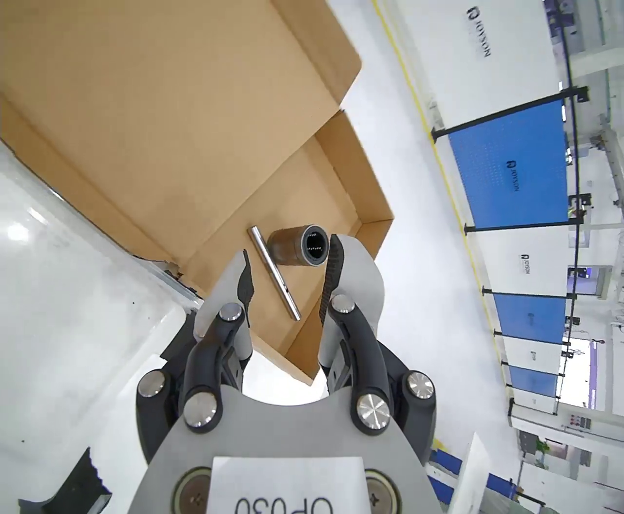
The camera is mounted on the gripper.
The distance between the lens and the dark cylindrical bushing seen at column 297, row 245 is 27.8cm.
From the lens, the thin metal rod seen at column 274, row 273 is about 31.3cm away.
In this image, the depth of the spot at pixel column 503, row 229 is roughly 258.4cm.
